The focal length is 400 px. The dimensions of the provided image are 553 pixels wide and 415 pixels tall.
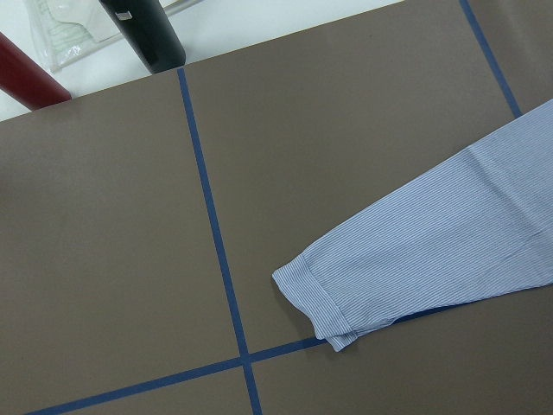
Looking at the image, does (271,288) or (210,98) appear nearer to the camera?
(271,288)

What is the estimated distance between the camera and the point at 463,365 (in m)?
0.437

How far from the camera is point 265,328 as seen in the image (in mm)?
468

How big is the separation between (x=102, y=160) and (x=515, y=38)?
0.572m

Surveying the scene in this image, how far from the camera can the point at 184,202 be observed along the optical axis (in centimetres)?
51.6

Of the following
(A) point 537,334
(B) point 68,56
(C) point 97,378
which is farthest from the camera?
(B) point 68,56

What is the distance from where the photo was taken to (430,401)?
43.2 cm

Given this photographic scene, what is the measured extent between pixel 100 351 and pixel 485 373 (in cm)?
43.8

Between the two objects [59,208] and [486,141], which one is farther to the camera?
[59,208]

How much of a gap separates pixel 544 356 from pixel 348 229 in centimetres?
24.9

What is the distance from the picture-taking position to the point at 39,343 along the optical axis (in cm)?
48.9

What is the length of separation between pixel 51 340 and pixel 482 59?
0.651 metres

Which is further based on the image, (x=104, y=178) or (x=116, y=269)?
(x=104, y=178)

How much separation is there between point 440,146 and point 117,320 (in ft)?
1.478

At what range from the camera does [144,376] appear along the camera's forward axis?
0.467m

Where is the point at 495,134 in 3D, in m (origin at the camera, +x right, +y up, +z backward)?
(0.269, 0.093, -0.494)

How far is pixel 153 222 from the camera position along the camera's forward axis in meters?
0.514

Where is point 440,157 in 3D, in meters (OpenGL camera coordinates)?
(0.202, 0.064, -0.498)

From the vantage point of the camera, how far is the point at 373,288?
46.0 centimetres

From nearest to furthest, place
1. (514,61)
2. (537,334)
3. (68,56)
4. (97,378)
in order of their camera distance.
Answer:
1. (537,334)
2. (97,378)
3. (514,61)
4. (68,56)

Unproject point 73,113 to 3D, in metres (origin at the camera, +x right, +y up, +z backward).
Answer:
(-0.287, 0.135, -0.565)

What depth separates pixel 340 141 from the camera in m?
0.516

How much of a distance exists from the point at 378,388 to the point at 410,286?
11.7 centimetres
